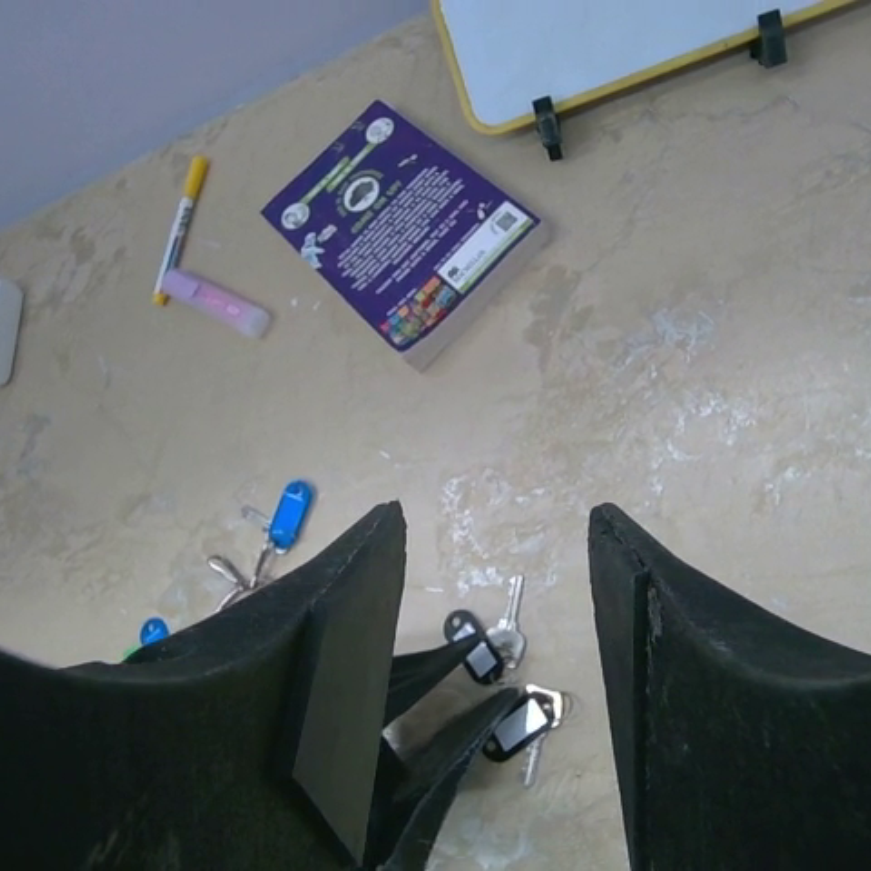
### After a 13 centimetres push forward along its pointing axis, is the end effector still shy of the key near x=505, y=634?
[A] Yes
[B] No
[B]

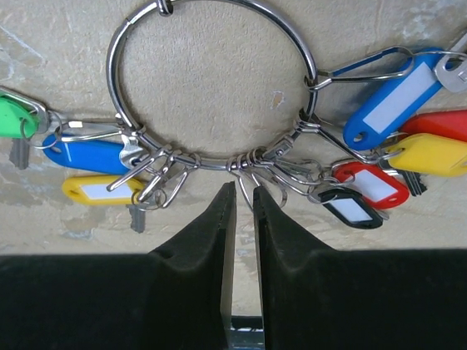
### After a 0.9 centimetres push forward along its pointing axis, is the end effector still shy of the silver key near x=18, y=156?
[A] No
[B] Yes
[B]

